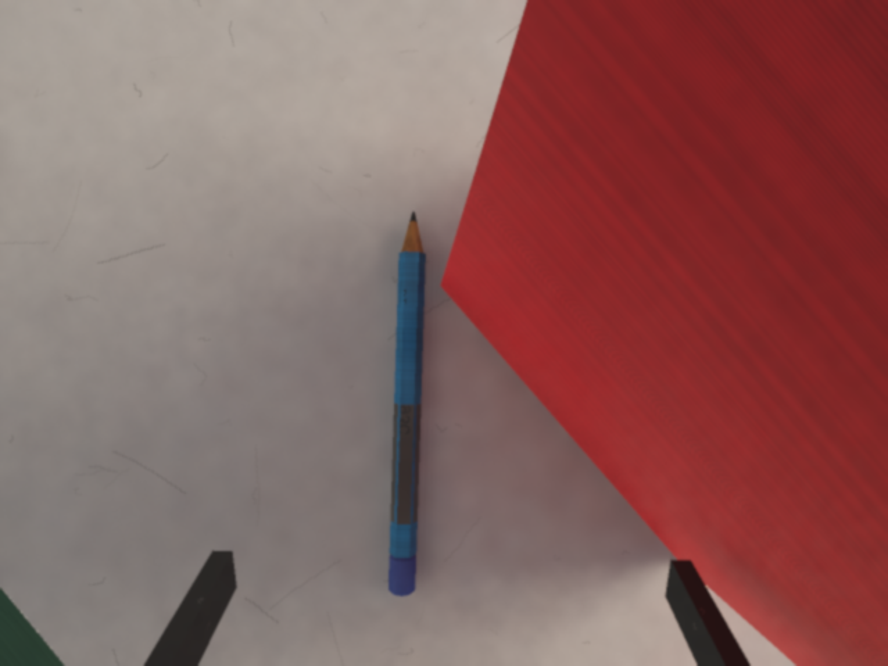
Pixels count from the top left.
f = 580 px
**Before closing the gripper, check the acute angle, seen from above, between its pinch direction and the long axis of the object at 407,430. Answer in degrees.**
Approximately 89 degrees

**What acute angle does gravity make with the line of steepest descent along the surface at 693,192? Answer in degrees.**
Approximately 0 degrees

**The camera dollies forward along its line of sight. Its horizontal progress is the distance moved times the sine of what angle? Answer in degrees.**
Approximately 2 degrees

